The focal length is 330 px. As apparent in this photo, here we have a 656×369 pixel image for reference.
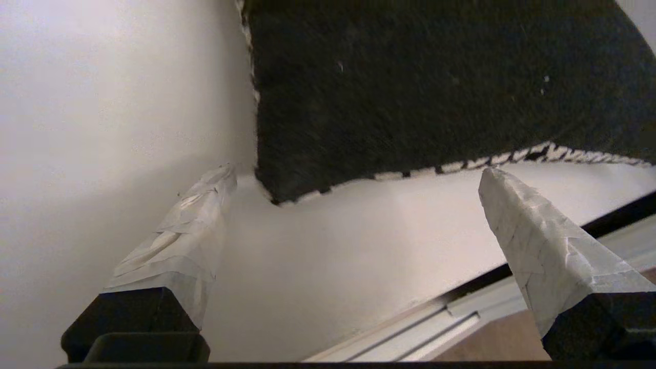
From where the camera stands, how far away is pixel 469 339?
0.84 meters

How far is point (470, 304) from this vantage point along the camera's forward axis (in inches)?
28.45

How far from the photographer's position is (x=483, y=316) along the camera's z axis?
2.589 feet
